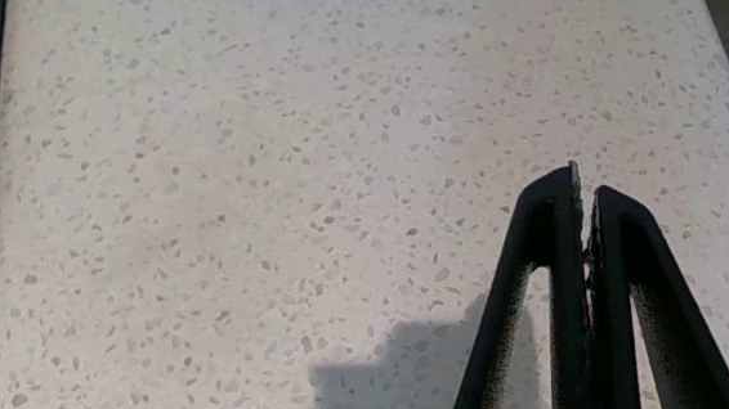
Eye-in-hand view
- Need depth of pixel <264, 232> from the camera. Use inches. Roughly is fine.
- 12in.
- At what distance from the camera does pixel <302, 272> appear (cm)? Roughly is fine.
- 30cm.
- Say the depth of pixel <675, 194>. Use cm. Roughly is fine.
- 30cm.
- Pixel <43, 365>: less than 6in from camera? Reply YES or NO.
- NO.
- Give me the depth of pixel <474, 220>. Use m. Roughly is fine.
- 0.30m.
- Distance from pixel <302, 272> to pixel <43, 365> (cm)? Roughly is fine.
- 9cm.
